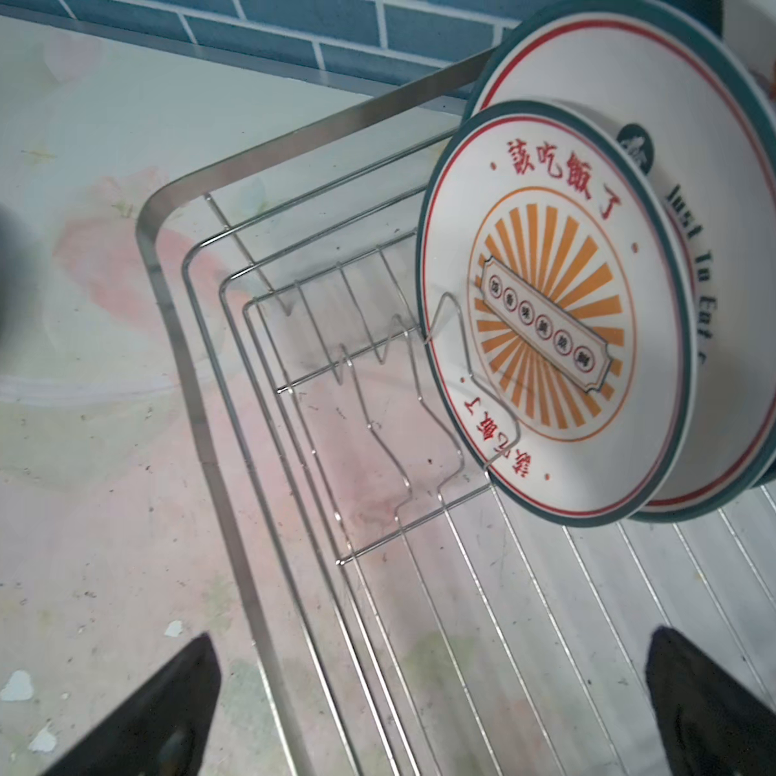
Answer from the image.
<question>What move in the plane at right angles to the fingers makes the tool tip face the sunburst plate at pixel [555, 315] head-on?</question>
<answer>right: 2.4 in and up: 1.3 in</answer>
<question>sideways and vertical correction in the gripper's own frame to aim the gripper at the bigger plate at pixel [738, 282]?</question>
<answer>right: 3.9 in and up: 2.3 in</answer>
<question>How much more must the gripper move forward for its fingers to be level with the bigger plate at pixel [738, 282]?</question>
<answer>2.9 in</answer>
